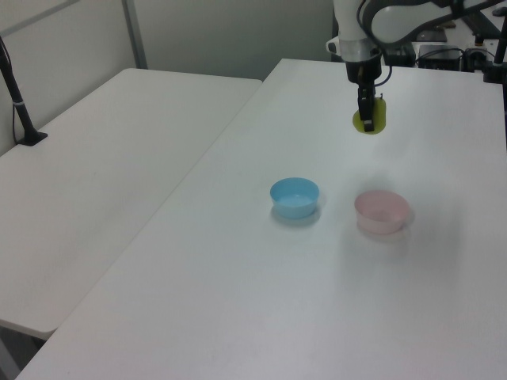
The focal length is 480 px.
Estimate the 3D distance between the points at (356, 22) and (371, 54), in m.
0.076
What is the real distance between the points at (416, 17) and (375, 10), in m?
0.072
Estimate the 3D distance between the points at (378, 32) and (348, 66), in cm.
17.4
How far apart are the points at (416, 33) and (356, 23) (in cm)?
14.4
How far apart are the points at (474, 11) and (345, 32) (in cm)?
25.4
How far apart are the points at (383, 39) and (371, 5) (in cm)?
6.4
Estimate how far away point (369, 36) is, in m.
0.905
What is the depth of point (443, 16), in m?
0.839
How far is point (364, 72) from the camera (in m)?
1.038
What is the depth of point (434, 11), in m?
0.836
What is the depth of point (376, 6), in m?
0.865
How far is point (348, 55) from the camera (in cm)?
102.4
